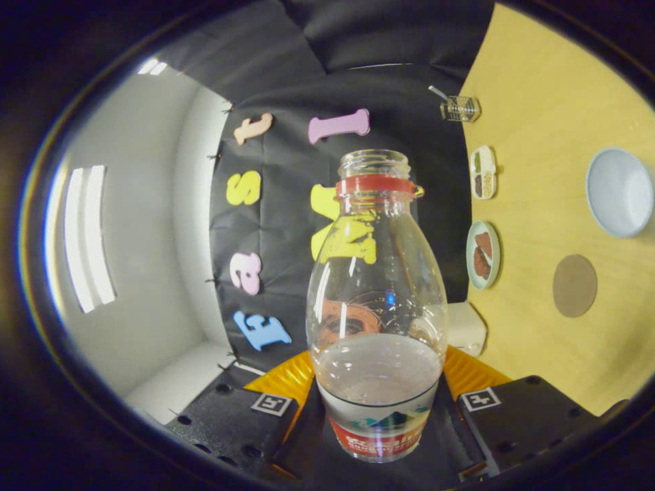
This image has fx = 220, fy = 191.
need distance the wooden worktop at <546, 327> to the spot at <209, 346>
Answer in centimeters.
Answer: 203.6 centimeters.
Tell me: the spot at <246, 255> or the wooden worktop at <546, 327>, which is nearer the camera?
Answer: The wooden worktop at <546, 327>.
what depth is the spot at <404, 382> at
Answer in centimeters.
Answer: 6.6 centimeters.
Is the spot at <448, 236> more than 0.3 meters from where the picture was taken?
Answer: Yes.
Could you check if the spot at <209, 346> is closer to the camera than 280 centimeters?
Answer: Yes.
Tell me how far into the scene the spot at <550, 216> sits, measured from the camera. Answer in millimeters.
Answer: 207 millimeters.
